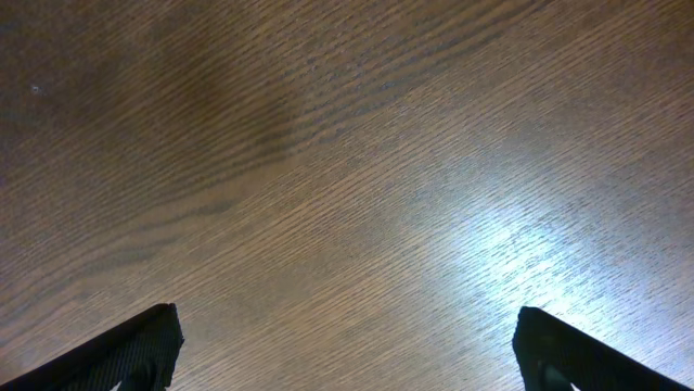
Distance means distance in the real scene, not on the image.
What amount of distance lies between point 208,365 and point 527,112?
23.1 centimetres

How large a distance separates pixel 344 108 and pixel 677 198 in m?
0.198

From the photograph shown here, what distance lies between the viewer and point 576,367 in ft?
0.230

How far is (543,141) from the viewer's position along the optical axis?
0.190 meters

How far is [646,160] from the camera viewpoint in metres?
0.195

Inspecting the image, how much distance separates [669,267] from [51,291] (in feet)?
1.179

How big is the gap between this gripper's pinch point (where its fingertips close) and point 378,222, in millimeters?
104

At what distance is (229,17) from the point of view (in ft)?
0.561

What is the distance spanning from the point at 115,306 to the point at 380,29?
209 mm

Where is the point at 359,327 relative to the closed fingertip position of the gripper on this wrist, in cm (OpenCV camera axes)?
(0.9, 4.4, 11.3)

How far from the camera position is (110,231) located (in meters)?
0.189

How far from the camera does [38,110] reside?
0.175 metres

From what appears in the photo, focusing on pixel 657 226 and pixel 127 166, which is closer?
pixel 127 166

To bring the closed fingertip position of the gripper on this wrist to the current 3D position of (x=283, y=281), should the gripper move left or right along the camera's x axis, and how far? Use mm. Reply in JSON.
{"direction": "left", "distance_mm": 34}

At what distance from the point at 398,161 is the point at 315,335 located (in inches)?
4.43

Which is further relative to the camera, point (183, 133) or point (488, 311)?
point (488, 311)

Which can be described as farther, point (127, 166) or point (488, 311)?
point (488, 311)

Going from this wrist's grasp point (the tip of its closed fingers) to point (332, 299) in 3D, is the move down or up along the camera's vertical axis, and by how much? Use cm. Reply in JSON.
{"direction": "down", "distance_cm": 2.6}

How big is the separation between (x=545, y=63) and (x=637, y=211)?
103mm

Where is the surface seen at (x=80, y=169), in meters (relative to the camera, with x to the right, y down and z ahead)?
(-0.137, -0.013, 0.182)

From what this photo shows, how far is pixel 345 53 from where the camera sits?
6.96 inches

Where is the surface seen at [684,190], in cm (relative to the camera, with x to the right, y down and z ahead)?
(19.5, -0.2, 20.0)

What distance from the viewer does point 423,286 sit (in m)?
0.204

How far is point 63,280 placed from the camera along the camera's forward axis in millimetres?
194

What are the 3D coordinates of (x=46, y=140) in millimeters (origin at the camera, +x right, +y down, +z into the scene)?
(-152, -27, 178)
